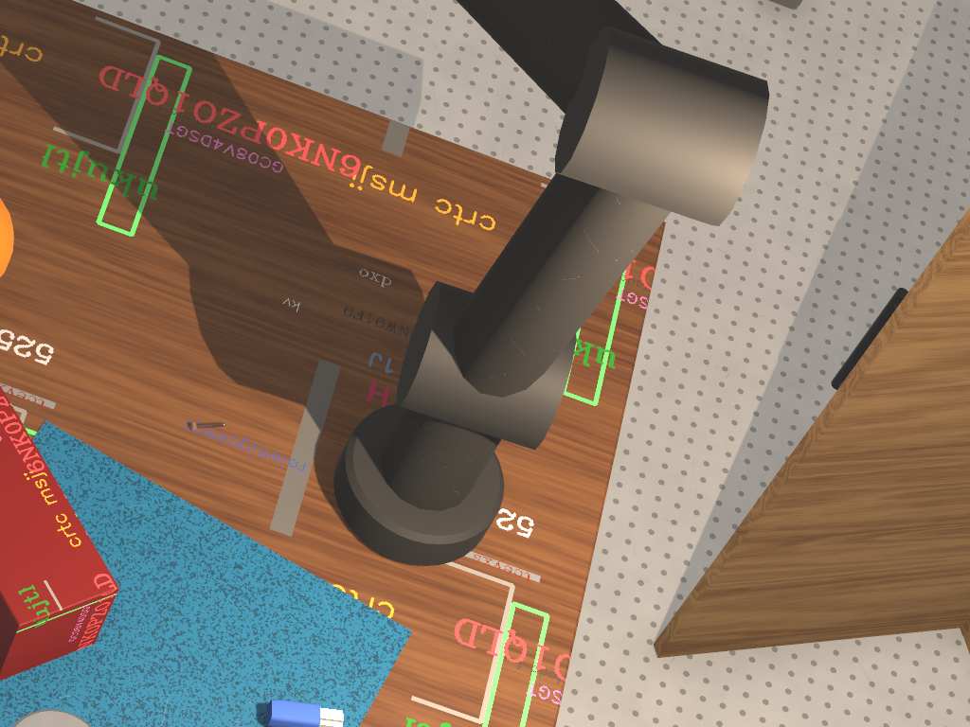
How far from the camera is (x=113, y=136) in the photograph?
7.279 ft

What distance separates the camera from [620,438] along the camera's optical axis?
310.5 centimetres

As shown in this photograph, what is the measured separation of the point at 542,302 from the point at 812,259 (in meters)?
1.485

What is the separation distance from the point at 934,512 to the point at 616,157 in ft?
4.121

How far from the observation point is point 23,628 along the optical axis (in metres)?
1.915

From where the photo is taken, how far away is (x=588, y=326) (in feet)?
7.402

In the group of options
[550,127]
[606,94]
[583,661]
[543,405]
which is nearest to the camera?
[606,94]

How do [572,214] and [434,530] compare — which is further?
[434,530]

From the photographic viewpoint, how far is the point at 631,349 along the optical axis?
2.256 m

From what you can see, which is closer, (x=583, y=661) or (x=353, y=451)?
(x=353, y=451)

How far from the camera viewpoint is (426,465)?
2.051 m

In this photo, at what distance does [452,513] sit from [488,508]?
25 millimetres

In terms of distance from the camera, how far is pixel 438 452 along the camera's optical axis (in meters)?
2.037

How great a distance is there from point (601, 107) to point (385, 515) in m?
0.482

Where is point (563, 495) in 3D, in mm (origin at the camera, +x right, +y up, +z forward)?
(51, -86, 2170)

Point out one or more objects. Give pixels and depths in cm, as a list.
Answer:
- plug [301, 715]: 200.0 cm

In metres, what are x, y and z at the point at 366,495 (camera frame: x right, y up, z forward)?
(-0.074, -0.083, 2.078)

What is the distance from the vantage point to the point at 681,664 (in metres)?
2.985
